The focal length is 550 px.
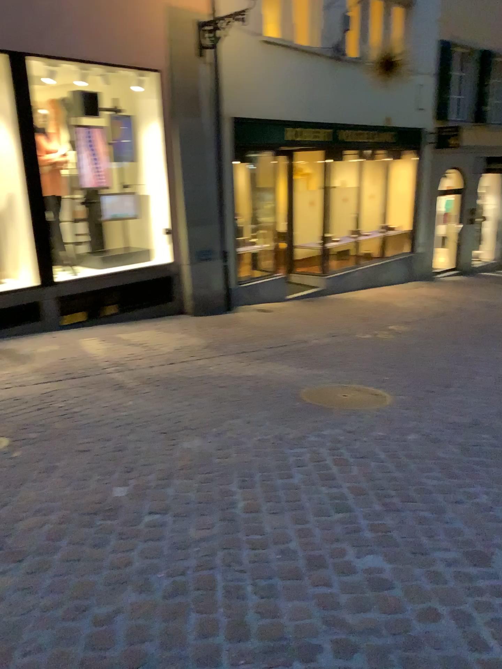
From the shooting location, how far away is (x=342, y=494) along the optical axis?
2.66 metres

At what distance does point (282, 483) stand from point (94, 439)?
123 centimetres

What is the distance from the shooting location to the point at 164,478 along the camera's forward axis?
2.79 meters

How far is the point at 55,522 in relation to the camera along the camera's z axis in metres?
2.36

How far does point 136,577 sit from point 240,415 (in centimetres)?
181

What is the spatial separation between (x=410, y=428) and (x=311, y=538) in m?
1.50

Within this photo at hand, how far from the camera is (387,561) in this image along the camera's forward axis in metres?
2.13

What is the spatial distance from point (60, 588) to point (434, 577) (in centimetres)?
134

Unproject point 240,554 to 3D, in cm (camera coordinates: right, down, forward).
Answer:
(-4, 88, 215)

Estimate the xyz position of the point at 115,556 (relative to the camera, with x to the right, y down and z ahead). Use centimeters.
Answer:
(-52, 88, 212)

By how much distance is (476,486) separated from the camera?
2.74 m

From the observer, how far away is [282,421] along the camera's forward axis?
3.65 metres

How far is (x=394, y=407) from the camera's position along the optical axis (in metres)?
3.98

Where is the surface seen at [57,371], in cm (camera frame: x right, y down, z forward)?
(-171, 39, 493)

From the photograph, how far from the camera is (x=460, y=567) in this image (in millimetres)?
2098

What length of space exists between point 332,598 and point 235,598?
1.10ft

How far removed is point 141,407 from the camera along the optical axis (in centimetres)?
392

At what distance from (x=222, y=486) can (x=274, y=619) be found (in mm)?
949
